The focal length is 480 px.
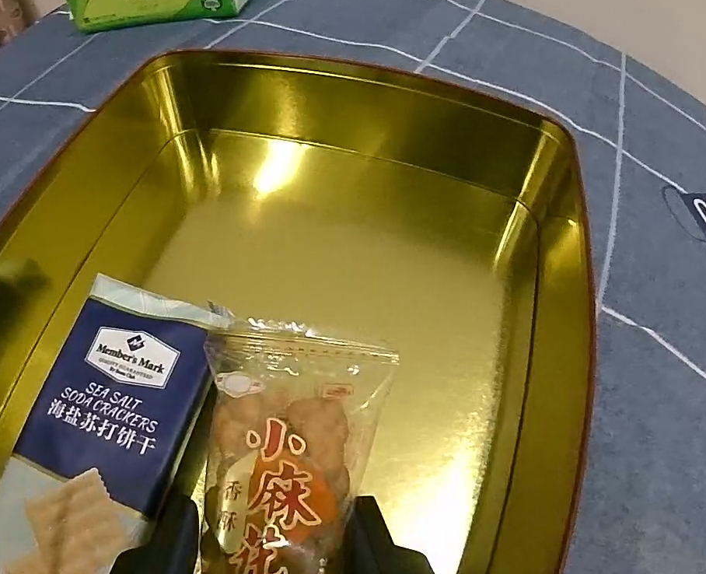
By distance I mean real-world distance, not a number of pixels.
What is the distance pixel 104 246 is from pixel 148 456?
3.82 inches

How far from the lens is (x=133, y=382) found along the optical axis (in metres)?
0.130

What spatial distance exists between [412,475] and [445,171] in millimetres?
131

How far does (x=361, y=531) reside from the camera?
0.314ft

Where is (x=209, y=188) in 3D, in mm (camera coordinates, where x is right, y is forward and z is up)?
(-60, 199, 44)

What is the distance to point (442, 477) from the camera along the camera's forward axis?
5.44 inches

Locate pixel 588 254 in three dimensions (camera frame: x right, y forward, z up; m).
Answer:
(0.068, 0.128, 0.012)

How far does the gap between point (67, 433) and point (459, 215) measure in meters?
0.168

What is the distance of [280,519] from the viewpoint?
0.101 m

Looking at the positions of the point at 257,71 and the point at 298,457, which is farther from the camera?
the point at 257,71

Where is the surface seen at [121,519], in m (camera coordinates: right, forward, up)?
(-0.062, 0.108, -0.062)

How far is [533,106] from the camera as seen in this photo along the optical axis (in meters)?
0.257

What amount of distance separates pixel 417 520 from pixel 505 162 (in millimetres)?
143

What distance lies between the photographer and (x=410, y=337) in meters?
0.165

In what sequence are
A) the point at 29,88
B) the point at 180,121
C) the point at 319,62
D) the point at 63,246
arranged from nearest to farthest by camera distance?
the point at 63,246 → the point at 319,62 → the point at 180,121 → the point at 29,88

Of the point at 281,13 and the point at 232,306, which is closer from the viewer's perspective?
the point at 232,306

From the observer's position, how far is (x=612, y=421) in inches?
6.04

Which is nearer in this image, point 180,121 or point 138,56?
point 180,121

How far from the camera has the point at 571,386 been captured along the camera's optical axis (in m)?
0.115

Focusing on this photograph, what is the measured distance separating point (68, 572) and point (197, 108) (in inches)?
7.71

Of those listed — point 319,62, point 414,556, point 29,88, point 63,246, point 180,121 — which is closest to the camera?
point 414,556

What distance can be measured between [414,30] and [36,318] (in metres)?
0.291

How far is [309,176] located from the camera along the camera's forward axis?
20.5 centimetres
